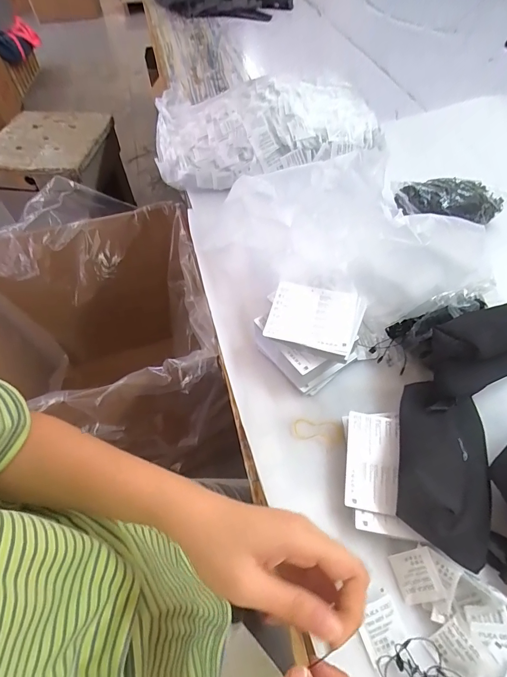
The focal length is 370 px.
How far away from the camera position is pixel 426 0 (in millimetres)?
1262

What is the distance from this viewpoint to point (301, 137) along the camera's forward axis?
657 mm

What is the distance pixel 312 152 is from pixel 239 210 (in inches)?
8.80

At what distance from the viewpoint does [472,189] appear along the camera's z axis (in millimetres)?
616

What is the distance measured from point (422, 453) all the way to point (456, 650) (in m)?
0.158

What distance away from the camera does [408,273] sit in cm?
46.9

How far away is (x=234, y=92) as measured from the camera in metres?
0.753

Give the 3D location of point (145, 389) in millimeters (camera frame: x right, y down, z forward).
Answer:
(-195, 93, 673)

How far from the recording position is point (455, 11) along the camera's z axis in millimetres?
1226

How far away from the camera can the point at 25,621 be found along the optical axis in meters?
0.215

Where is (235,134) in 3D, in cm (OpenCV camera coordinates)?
(-3.4, -37.3, 68.0)

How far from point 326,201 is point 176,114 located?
1.905ft

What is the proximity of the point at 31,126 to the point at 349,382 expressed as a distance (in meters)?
1.731

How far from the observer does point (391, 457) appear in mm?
388

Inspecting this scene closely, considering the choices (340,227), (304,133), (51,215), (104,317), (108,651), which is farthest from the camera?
(104,317)

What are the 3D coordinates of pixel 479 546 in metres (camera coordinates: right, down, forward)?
(0.202, 0.185, 0.333)

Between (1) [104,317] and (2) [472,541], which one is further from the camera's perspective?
(1) [104,317]

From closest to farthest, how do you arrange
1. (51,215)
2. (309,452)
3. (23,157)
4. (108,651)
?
(108,651), (309,452), (51,215), (23,157)

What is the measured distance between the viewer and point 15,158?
1.390 metres

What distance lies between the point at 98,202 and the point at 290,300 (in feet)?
2.385

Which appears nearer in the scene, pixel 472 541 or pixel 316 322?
pixel 472 541

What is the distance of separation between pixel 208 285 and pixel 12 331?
2.086 ft

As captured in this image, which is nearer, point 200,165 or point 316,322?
point 316,322
